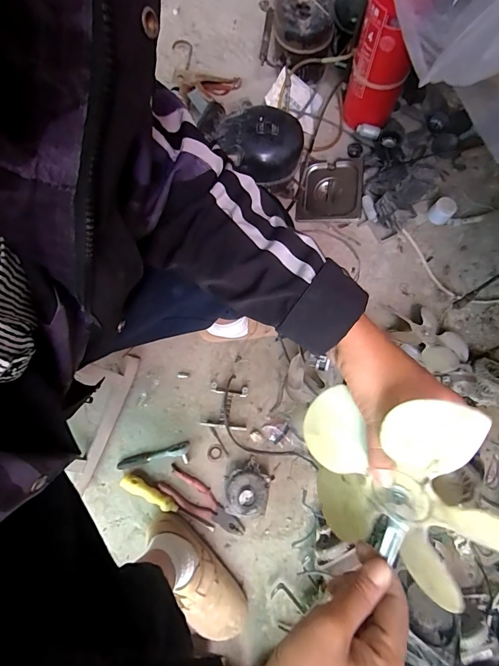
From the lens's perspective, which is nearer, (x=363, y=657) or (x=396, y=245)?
(x=363, y=657)

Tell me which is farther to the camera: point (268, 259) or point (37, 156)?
point (268, 259)

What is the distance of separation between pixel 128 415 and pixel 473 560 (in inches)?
29.56

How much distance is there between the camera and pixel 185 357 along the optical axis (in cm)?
79.7

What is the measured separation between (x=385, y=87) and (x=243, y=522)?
3.177ft

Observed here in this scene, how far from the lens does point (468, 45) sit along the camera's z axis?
0.36m

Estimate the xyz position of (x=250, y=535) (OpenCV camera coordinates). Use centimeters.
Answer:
(0.4, 39.9, 72.9)

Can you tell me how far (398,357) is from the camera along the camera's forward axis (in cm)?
28.9

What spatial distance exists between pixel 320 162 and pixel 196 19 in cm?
54.0

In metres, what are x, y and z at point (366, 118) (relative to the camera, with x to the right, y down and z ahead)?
(0.286, -0.522, 0.812)

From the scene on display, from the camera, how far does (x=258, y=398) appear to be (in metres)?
0.78

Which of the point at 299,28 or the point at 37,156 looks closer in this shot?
the point at 37,156

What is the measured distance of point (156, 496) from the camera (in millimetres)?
735

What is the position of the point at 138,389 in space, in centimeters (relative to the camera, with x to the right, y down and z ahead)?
(-23.5, 11.8, 78.3)

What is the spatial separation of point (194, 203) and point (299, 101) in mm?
770

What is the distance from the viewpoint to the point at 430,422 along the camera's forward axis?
24.7 centimetres

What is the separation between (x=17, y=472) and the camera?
0.21 meters

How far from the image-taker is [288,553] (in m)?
0.73

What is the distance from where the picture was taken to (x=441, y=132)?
817mm

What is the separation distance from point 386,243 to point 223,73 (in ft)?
2.11

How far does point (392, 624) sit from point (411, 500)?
7.9 cm

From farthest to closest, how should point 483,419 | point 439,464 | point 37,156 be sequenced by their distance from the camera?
point 439,464 → point 483,419 → point 37,156

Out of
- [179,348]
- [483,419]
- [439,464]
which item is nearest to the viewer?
[483,419]
